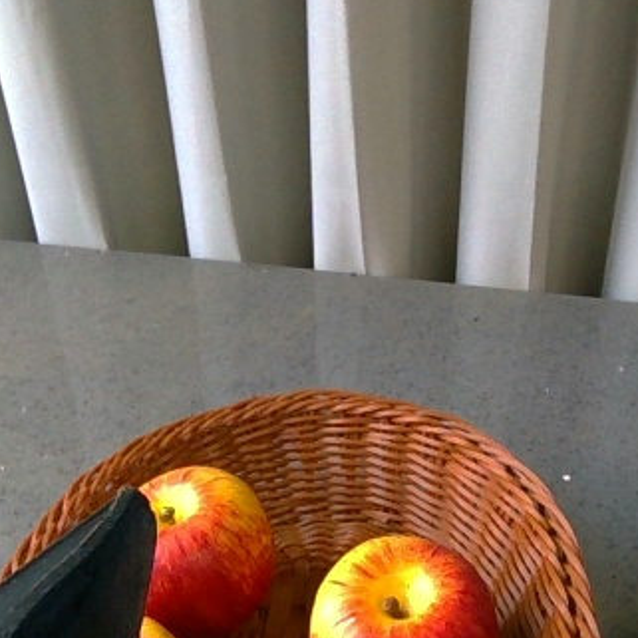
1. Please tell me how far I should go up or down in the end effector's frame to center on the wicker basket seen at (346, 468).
0.194 metres down
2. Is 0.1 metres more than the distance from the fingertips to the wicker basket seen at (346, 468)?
no
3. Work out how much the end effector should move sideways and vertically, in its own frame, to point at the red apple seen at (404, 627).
0.006 metres left, 0.157 metres down
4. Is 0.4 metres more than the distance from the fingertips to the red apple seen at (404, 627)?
yes
